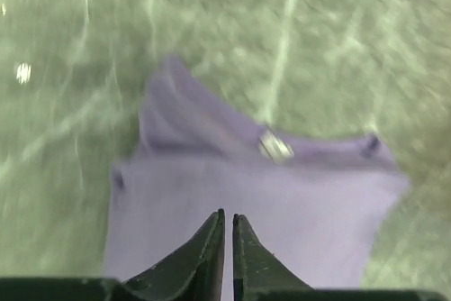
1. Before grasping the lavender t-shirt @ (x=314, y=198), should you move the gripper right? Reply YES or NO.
YES
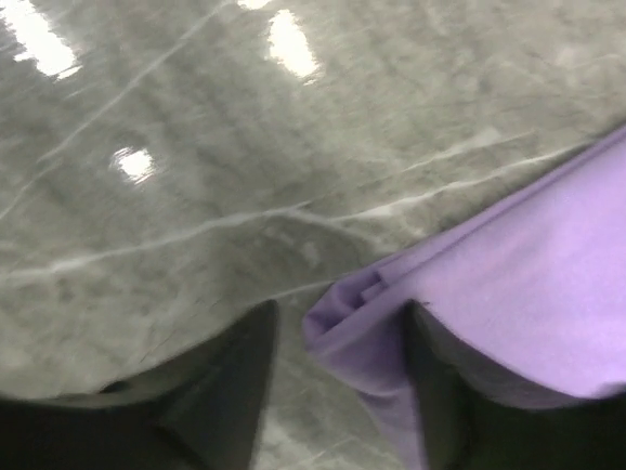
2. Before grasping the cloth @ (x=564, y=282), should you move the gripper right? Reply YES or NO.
YES
